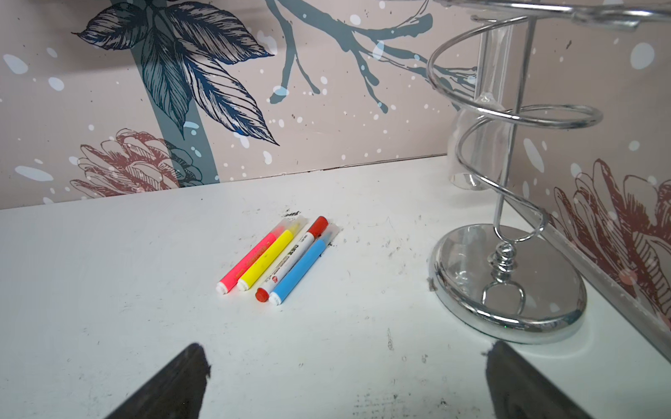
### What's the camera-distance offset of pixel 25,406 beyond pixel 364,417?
Roughly 40 mm farther from the camera.

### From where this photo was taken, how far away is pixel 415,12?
Approximately 490 mm.

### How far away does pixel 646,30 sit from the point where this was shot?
It's roughly 254 mm from the lens.

